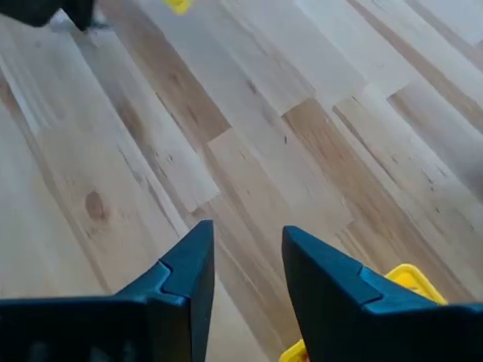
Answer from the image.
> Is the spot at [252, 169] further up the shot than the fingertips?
Yes
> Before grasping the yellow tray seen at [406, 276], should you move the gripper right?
Yes
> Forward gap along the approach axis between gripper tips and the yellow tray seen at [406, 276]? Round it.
0.09 m
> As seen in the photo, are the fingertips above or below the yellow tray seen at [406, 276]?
Above
